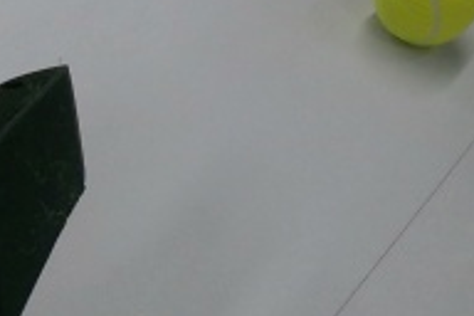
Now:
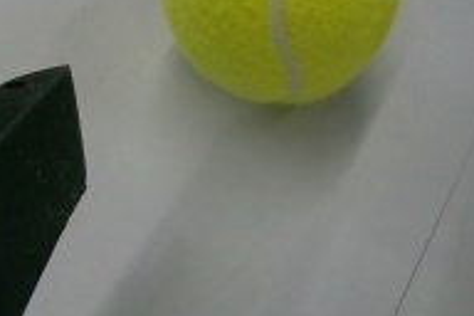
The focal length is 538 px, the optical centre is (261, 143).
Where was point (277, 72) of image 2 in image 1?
[429, 18]
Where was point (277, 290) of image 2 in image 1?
[419, 117]
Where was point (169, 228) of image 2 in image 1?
[369, 86]
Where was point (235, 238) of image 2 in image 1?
[399, 95]
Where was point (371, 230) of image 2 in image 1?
[464, 105]
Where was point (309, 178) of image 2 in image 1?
[434, 81]
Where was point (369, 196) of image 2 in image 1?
[463, 92]
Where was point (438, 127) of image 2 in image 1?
out of view
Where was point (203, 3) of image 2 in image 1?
out of view
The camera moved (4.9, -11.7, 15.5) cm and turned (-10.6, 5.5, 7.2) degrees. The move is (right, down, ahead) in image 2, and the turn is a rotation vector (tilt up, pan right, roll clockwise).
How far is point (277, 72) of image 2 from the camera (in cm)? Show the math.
Match in image 1: (429, 18)
Lens distortion: small
Without the rotation = (429, 18) rotated by (10.6, -5.5, -7.2) degrees = (359, -106)
Shift in y = -106 - 72 = -178 px
Pixels from centre = -106 - 143 = -249 px
Depth = (focal length * move down - pixels from centre * move ahead) / shift = (538 * (-11.7) - (-249) * 15.5) / (-178) = (-6294.6 - (-3859.5)) / (-178) = -2435.1 / (-178) = 13.7 cm
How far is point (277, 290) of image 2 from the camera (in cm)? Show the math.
Match in image 1: (419, 117)
Lens distortion: small
Without the rotation = (419, 117) rotated by (10.6, -5.5, -7.2) degrees = (357, 0)
Shift in y = 0 - 290 = -290 px
Pixels from centre = 0 - 143 = -143 px
Depth = (focal length * move down - pixels from centre * move ahead) / shift = (538 * (-11.7) - (-143) * 15.5) / (-290) = (-6294.6 - (-2216.5)) / (-290) = -4078.1 / (-290) = 14.1 cm
